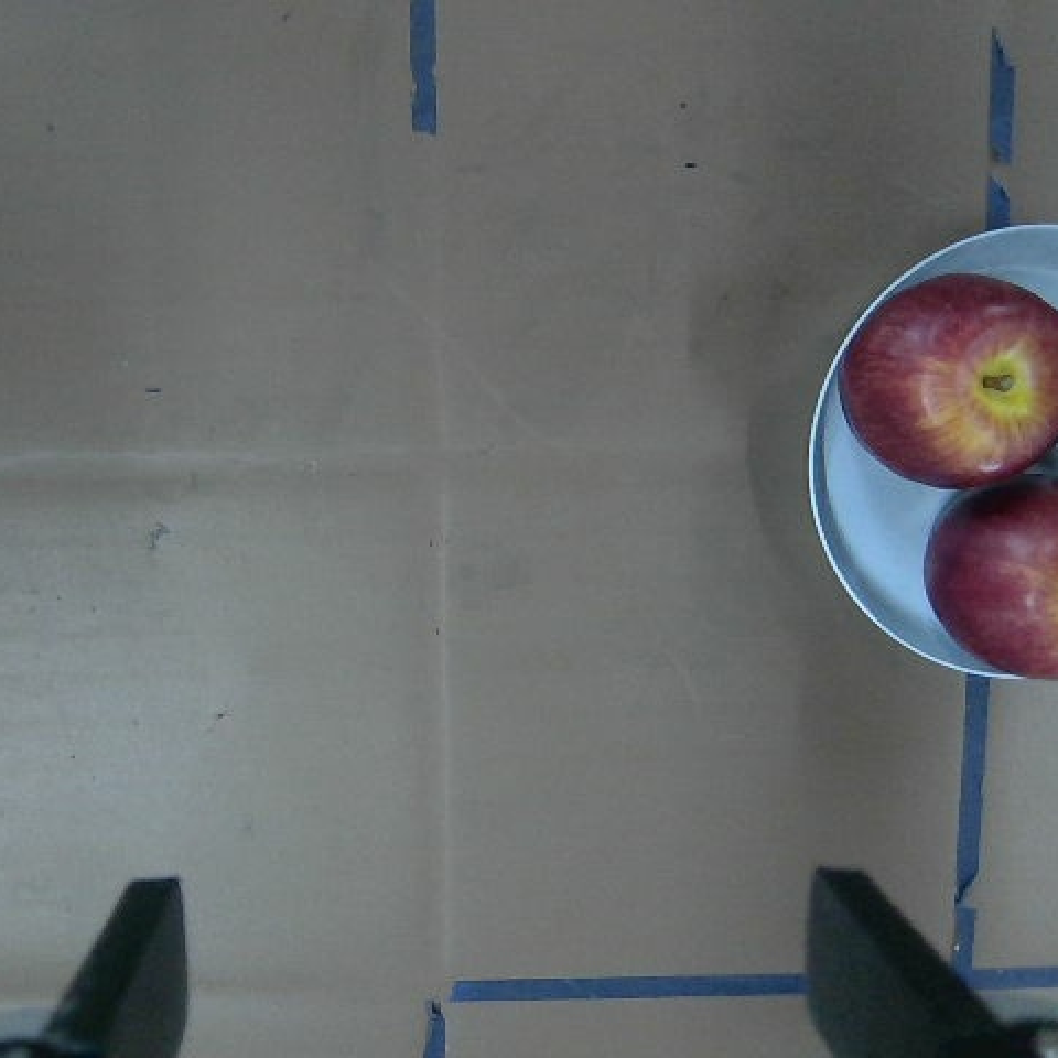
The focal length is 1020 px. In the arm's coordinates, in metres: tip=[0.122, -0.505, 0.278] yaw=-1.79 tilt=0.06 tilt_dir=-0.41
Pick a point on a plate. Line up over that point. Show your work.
Plate: at (873, 512)
Where the gripper would land: (442, 636)
Error right in the picture ≈ 0.178 m
Error up in the picture ≈ 0.050 m
Picture right, in the arm's axes = (cos(yaw), sin(yaw)) = (cos(-1.79), sin(-1.79)) = (-0.217, -0.976)
Picture up, in the arm's axes = (-sin(yaw), cos(yaw)) = (0.976, -0.217)
Move = error right × picture right + error up × picture up = 0.178 × (-0.217, -0.976) + 0.050 × (0.976, -0.217) = (0.010, -0.185) m
Target = tip + move = (0.122, -0.505) + (0.010, -0.185) = (0.132, -0.690) m
Length of the move = √(0.010² + (-0.185)²) = 0.185 m
Lined up to begin with (within 0.02 m)? 0.185 ≥ 0.02, so no
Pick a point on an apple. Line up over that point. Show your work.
Apple: at (962, 373)
Where the gripper would land: (442, 636)
Error right in the picture ≈ 0.182 m
Error up in the picture ≈ 0.100 m
Picture right, in the arm's axes = (cos(yaw), sin(yaw)) = (cos(-1.79), sin(-1.79)) = (-0.217, -0.976)
Picture up, in the arm's axes = (-sin(yaw), cos(yaw)) = (0.976, -0.217)
Move = error right × picture right + error up × picture up = 0.182 × (-0.217, -0.976) + 0.100 × (0.976, -0.217) = (0.058, -0.199) m
Target = tip + move = (0.122, -0.505) + (0.058, -0.199) = (0.180, -0.704) m
Length of the move = √(0.058² + (-0.199)²) = 0.207 m
Lined up to begin with (within 0.02 m)? 0.207 ≥ 0.02, so no
